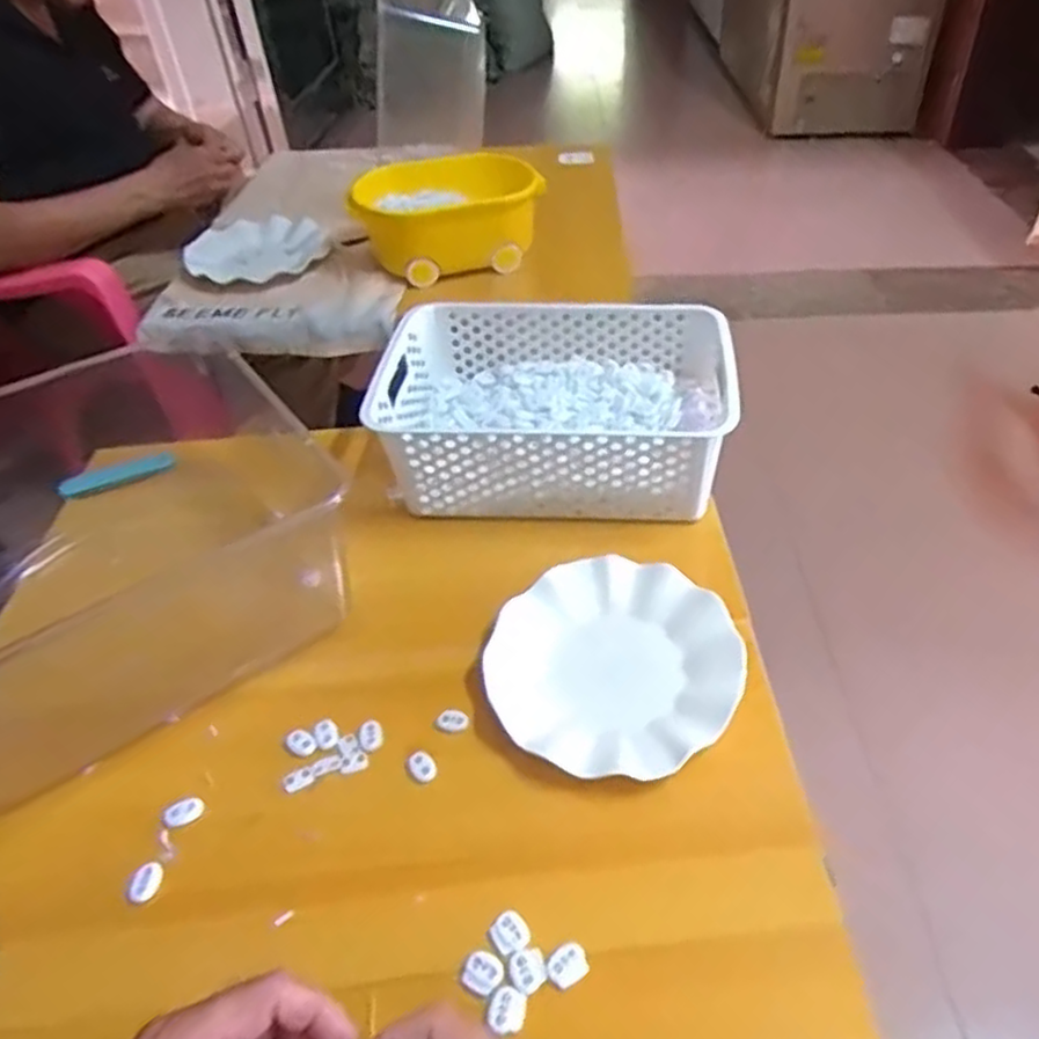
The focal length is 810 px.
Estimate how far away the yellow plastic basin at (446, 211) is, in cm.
107.6
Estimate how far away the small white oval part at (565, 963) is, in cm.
45.5
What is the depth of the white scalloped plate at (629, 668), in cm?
58.8
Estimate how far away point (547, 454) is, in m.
0.698
